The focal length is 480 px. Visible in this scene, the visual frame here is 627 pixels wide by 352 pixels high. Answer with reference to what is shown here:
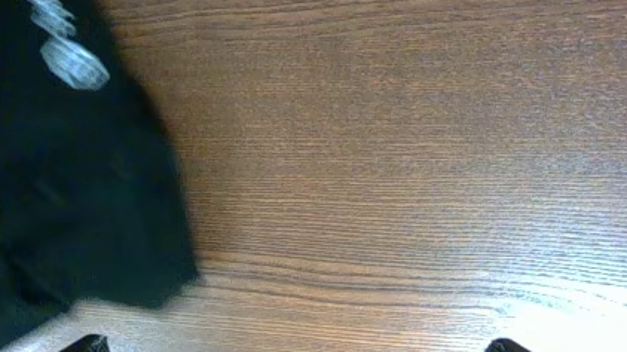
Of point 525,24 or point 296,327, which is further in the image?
point 296,327

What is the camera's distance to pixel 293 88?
0.29 m

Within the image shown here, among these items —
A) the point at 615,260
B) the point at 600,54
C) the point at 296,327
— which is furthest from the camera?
the point at 296,327

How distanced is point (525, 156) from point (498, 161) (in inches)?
0.56

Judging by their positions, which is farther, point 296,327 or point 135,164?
point 296,327

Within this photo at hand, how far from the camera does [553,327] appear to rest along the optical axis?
0.29 meters

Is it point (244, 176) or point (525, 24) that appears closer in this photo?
point (525, 24)

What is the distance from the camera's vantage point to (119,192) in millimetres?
293

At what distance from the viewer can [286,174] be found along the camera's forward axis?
0.30 meters

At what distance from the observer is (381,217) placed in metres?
0.30

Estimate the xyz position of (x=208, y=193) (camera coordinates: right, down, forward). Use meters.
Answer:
(-0.069, 0.012, 0.315)

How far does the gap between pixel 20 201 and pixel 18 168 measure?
0.02m

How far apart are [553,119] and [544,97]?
0.043 feet

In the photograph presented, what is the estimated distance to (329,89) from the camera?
0.29m

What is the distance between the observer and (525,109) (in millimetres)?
269

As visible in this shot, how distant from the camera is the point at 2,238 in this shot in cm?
29.3

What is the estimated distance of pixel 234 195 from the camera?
31.2 centimetres

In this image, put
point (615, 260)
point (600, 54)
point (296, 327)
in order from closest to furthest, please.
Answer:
point (600, 54), point (615, 260), point (296, 327)

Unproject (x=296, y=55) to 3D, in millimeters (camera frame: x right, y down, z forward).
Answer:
(-10, -71, 286)

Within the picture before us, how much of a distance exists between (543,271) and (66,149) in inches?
11.57

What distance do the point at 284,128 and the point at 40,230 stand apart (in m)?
0.17

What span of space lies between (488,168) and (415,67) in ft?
0.23

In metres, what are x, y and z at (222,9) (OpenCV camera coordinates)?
(-0.055, -0.099, 0.288)
